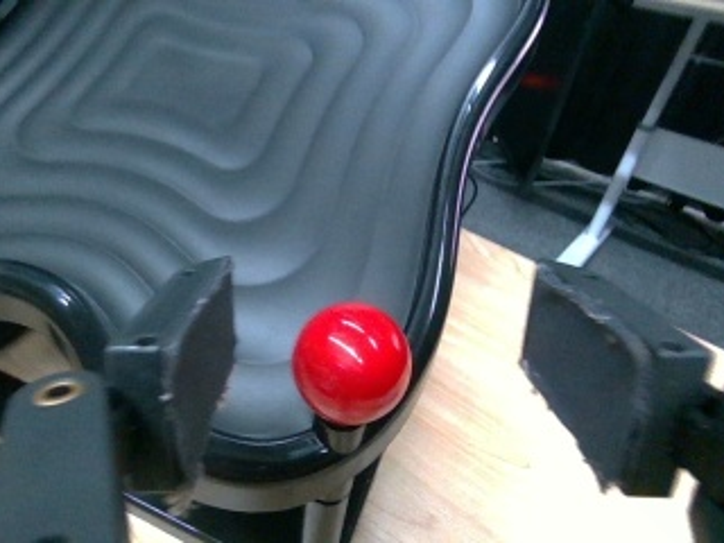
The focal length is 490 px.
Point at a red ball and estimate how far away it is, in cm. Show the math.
Pixel: (351, 356)
Opposite edges: (351, 304), (351, 424)
Size in the image = 424 − 304 = 120 px
Physical size ≈ 2.9 cm
Depth = focal length × physical size ÷ size in the image = 490 × 2.9 ÷ 120 = 11.8 cm
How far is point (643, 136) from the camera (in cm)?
135.2
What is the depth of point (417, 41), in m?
0.206
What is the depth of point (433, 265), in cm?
15.8
